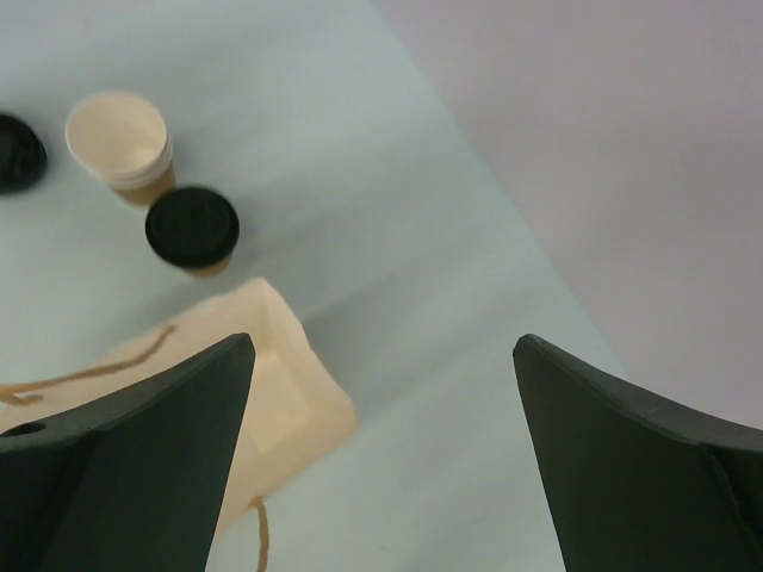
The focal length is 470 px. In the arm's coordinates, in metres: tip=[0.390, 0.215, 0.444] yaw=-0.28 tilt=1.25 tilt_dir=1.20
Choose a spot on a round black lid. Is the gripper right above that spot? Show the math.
Round black lid: at (192, 223)
Going straight down, the gripper lands at: (289, 424)
Offset right in the picture ≈ -0.115 m
Offset up in the picture ≈ 0.186 m
Picture right, in the arm's axes = (cos(yaw), sin(yaw)) = (cos(-0.28), sin(-0.28)) = (0.961, -0.276)
Picture up, in the arm's axes = (-sin(yaw), cos(yaw)) = (0.276, 0.961)
Move = offset right * picture right + offset up * picture up = -0.115 * (0.961, -0.276) + 0.186 * (0.276, 0.961) = (-0.059, 0.210) m
Target = tip + move = (0.390, 0.215) + (-0.059, 0.210) = (0.331, 0.425) m
Length of the move = sqrt((-0.059)^2 + 0.210^2) = 0.218 m
Lined up (within 0.02 m)? 0.218 >= 0.02, so no
